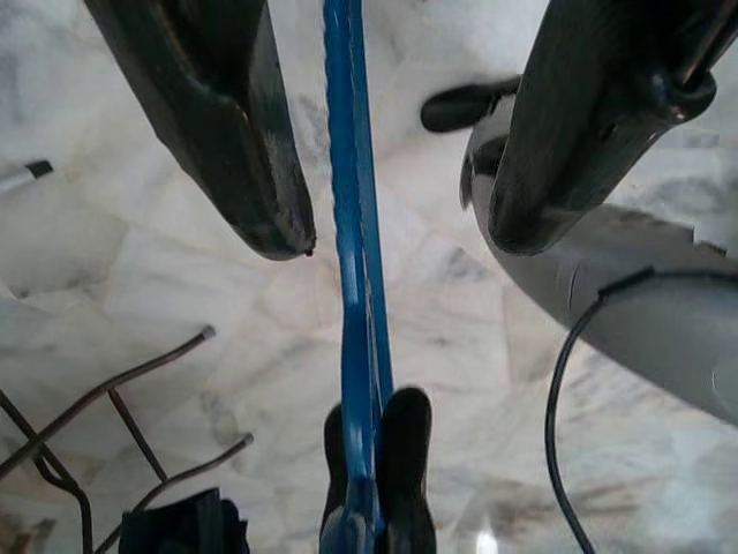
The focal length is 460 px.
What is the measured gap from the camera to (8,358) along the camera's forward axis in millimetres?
1012

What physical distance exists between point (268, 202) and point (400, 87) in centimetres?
73.5

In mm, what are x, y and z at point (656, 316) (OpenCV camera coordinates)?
(163, 21, 258)

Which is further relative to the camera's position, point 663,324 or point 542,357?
point 542,357

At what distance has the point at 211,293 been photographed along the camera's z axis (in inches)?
37.43

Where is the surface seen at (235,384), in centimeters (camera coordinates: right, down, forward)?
(-32.4, 25.2, 109.9)

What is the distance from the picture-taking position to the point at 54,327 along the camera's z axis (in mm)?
973

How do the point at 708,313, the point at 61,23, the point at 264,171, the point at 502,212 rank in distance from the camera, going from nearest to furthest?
the point at 264,171, the point at 502,212, the point at 708,313, the point at 61,23

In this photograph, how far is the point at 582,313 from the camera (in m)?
0.301

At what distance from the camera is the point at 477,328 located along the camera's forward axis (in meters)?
1.064

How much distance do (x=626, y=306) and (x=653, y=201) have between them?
2.572 ft

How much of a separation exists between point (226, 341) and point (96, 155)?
0.448 m

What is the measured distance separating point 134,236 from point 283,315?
33.1 cm

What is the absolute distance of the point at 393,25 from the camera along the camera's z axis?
2.257 ft

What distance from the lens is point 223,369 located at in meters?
1.068

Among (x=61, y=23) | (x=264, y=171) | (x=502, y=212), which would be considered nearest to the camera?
(x=264, y=171)

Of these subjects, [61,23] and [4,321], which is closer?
[61,23]

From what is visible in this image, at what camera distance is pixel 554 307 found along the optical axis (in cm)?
32.7

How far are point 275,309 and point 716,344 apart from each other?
33.05 inches

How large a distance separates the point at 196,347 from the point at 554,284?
0.885 metres

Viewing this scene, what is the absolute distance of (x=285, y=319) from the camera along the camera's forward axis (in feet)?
3.266

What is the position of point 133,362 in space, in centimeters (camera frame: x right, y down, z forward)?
(-54.2, 18.9, 103.8)

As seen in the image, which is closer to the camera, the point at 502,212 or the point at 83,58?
the point at 502,212
